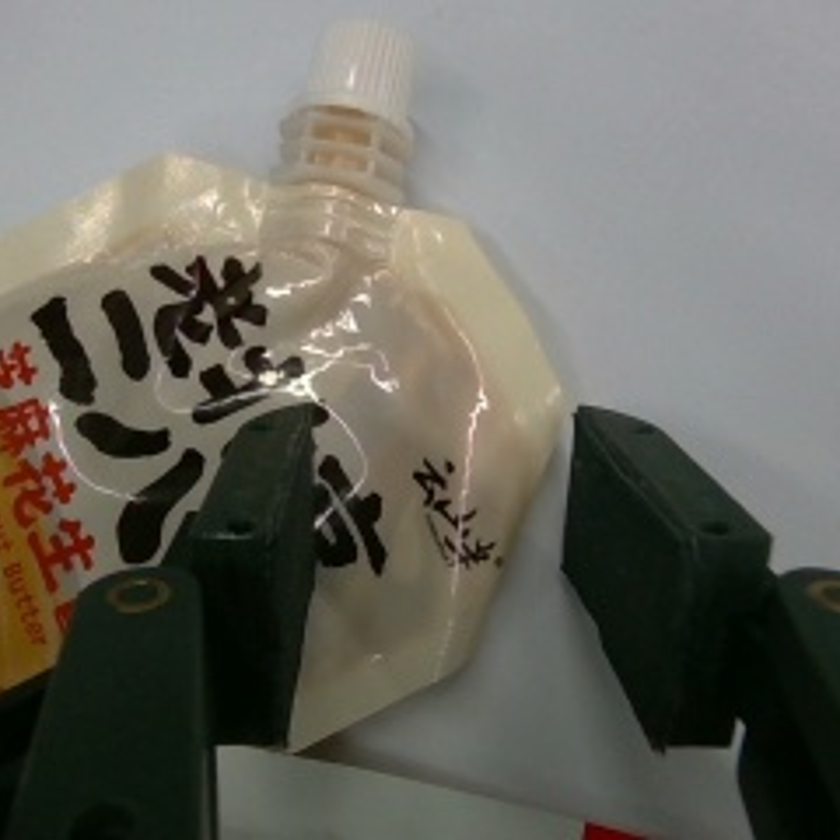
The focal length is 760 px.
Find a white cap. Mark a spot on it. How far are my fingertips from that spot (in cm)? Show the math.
Where the fingertips would meet: pixel (436, 463), depth ≈ 11.2 cm
White cap: pixel (358, 78), depth ≈ 12.7 cm
Ahead = object depth − fingertip depth = 12.7 − 11.2 = 1.5 cm
Right of the fingertips ≈ -1.2 cm
Down from the fingertips ≈ -6.3 cm
Total distance = √(ahead² + right² + down²) = √(1.5² + (-1.2)² + (-6.3)²) = 6.6 cm
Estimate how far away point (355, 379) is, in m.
0.11
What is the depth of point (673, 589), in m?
0.07
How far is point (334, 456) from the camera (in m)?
0.11
